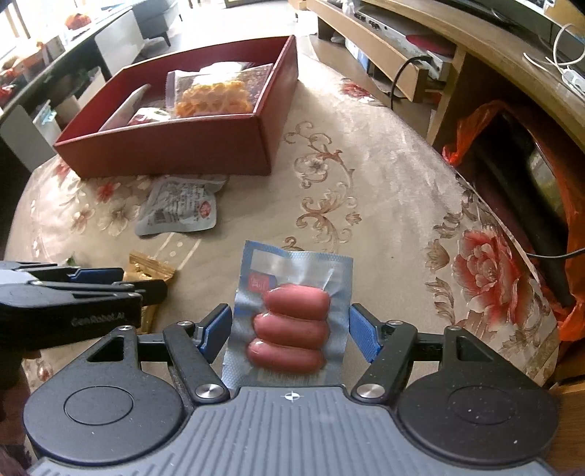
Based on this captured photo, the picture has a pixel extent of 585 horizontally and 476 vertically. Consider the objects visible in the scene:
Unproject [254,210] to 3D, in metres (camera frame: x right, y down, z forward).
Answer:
(-0.031, -0.031, 0.227)

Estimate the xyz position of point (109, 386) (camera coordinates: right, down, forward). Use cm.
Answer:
(-4.5, 3.4, 5.0)

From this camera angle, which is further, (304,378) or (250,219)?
(250,219)

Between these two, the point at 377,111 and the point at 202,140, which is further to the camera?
the point at 377,111

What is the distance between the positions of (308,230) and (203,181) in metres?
0.109

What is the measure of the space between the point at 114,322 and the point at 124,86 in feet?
1.263

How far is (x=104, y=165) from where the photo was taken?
251 mm

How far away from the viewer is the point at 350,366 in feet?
0.545

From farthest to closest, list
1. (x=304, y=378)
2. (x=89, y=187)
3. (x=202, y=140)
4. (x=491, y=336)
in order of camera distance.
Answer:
1. (x=89, y=187)
2. (x=202, y=140)
3. (x=491, y=336)
4. (x=304, y=378)

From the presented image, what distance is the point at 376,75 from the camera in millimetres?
566

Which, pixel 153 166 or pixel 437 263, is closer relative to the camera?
pixel 437 263

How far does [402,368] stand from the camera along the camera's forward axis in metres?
0.066

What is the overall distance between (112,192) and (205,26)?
1.938m

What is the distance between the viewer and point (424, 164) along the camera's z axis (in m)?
0.234

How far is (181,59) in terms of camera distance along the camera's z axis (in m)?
0.292

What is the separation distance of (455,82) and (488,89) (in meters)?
0.055

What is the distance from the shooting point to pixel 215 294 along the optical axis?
0.197 m

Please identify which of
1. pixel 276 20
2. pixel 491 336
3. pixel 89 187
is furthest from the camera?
pixel 276 20

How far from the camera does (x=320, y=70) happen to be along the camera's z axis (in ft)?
1.068

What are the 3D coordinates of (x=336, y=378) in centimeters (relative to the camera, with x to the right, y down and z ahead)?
(2.2, 6.6, 12.7)

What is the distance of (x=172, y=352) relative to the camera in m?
0.073

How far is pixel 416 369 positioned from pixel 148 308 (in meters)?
0.198

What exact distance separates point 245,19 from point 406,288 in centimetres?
203.9
